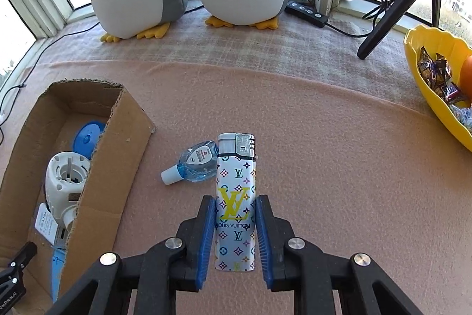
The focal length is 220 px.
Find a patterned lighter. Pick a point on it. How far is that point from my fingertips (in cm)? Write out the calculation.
Where the fingertips would meet: pixel (236, 205), depth ≈ 12.9 cm
Patterned lighter: pixel (236, 147), depth ≈ 12.1 cm
Ahead = object depth − fingertip depth = 12.1 − 12.9 = -0.8 cm
Right of the fingertips ≈ 0.0 cm
Down from the fingertips ≈ -3.5 cm
Distance = √(ahead² + right² + down²) = √((-0.8)² + 0.0² + (-3.5)²) = 3.6 cm
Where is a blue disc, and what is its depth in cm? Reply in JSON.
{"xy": [87, 137], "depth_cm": 19.6}
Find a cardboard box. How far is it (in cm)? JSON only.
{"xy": [68, 105], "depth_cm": 23.3}
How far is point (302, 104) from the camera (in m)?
0.205
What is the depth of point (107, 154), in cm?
14.4
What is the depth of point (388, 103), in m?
0.193
